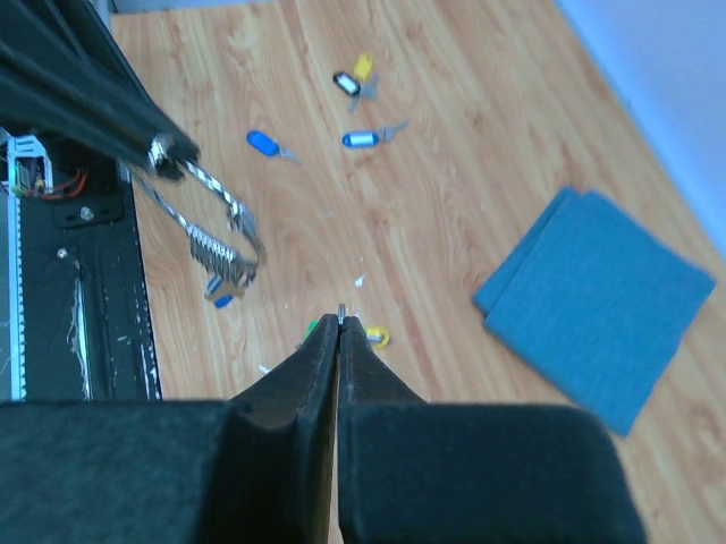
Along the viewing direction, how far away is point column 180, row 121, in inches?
About 22.3 in

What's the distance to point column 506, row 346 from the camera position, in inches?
About 19.5 in

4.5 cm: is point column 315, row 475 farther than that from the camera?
Yes

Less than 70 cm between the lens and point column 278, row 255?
Yes

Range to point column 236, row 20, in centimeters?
About 64.9 cm

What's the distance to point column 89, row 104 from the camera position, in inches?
About 5.2 in

